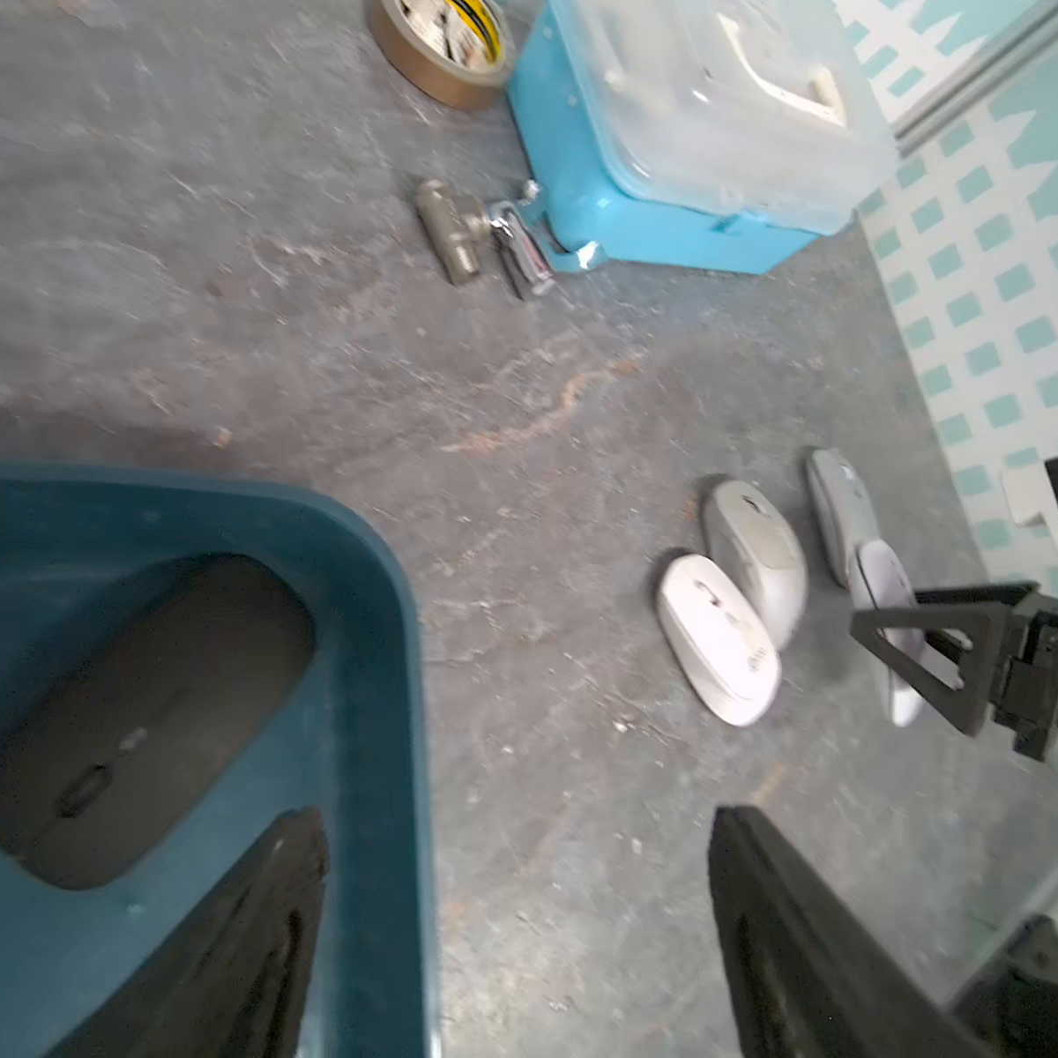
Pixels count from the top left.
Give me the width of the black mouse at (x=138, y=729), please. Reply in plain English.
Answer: Maybe 5.6 centimetres.
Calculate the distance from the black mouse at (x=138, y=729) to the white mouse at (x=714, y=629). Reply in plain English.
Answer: Close to 28.5 centimetres.
